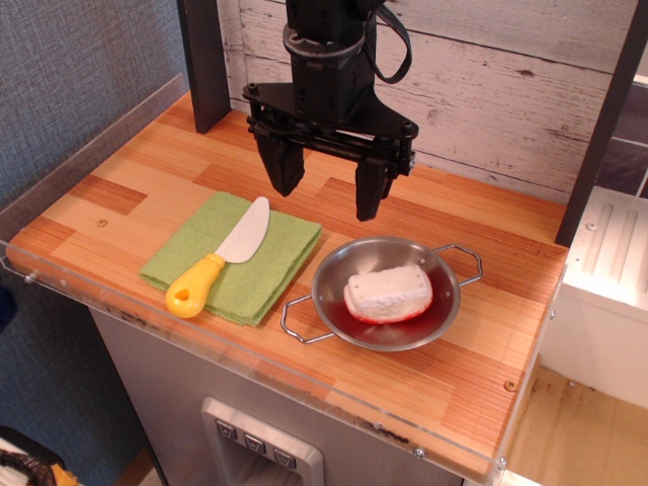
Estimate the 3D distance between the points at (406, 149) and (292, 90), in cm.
7.4
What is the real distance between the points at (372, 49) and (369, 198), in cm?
8.1
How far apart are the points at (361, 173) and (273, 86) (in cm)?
7.2
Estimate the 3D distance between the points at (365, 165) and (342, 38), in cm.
6.9
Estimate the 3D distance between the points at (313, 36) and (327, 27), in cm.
1.1
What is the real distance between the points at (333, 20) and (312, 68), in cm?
3.1
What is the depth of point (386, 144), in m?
0.33
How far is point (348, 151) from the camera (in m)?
0.34
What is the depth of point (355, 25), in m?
0.29
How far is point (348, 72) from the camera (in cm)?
30.7
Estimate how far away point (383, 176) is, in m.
0.33
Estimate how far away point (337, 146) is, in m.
0.34
